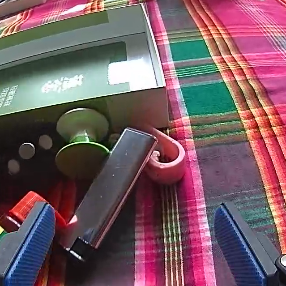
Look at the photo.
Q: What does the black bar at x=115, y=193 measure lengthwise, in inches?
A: roughly 3.0 inches
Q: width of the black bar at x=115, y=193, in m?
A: roughly 0.020 metres
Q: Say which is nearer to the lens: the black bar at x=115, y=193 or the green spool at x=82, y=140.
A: the black bar
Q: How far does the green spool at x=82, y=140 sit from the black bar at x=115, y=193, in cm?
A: roughly 4.1 centimetres
